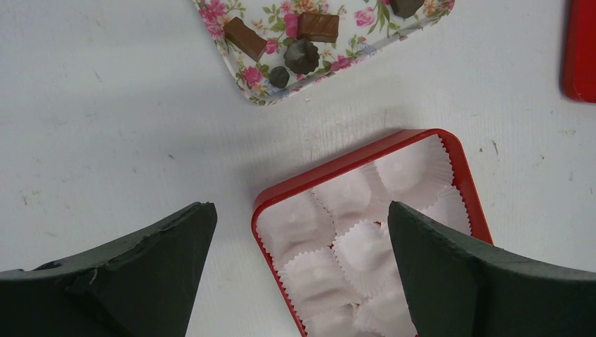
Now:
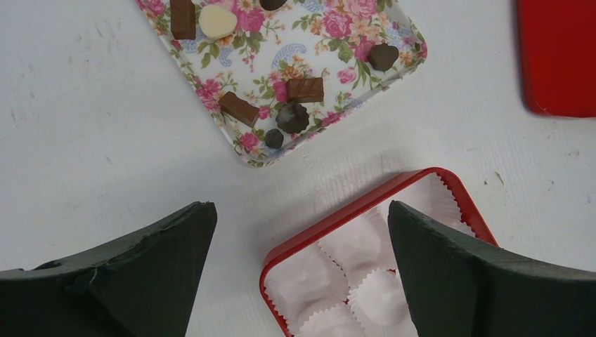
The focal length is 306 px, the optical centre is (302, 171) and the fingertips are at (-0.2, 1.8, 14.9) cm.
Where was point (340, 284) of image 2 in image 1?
[327, 230]
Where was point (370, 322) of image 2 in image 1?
[349, 267]
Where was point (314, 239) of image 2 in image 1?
[308, 186]
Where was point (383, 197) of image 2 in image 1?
[381, 153]
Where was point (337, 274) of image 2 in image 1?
[325, 220]
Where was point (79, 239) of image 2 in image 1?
[66, 158]
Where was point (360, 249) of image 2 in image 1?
[351, 199]
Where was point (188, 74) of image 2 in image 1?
out of view
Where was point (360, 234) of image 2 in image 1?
[353, 185]
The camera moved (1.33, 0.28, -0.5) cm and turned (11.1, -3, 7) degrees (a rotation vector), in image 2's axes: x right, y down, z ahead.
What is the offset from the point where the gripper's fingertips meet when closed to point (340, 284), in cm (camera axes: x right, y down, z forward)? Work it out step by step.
Same point in image 1: (327, 230)
Lens distortion: small
With the camera's turn undone = (327, 230) rotated by (-11.1, 3, -7) degrees = (356, 290)
Shift in x = 356 - 340 = 16 px
Pixels from centre = 356 - 302 = 54 px
Depth = (focal length × move right - pixels from centre × move ahead) / shift = (306 × 1.33 - 54 × (-0.5)) / 16 = (406.98 - (-27)) / 16 = 433.98 / 16 = 27.1 cm
Right of the camera = (x - centre x) × depth / focal length = (340 - 302) × 27.1 / 306 = 3.4 cm
Down from the camera = (y - centre y) × depth / focal length = (284 - 171) × 27.1 / 306 = 10.0 cm
From the fingertips = (right, down, depth) - fingertips = (3.4, 10.0, 27.1) - (-0.2, 1.8, 14.9) = (3.6, 8.2, 12.2) cm
Between the fingers? no
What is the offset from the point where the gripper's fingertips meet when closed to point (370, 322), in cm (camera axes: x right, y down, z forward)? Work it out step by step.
Same point in image 1: (349, 267)
Lens distortion: small
With the camera's turn undone = (349, 267) rotated by (-11.1, 3, -7) degrees = (387, 330)
Shift in x = 387 - 370 = 17 px
Pixels from centre = 387 - 302 = 85 px
Depth = (focal length × move right - pixels from centre × move ahead) / shift = (306 × 1.33 - 85 × (-0.5)) / 17 = (406.98 - (-42.5)) / 17 = 449.48 / 17 = 26.4 cm
Right of the camera ≈ 6.0 cm
Down from the camera ≈ 13.2 cm
From the fingertips = (right, down, depth) - fingertips = (6.0, 13.2, 26.4) - (-0.2, 1.8, 14.9) = (6.2, 11.4, 11.5) cm
Between the fingers? no
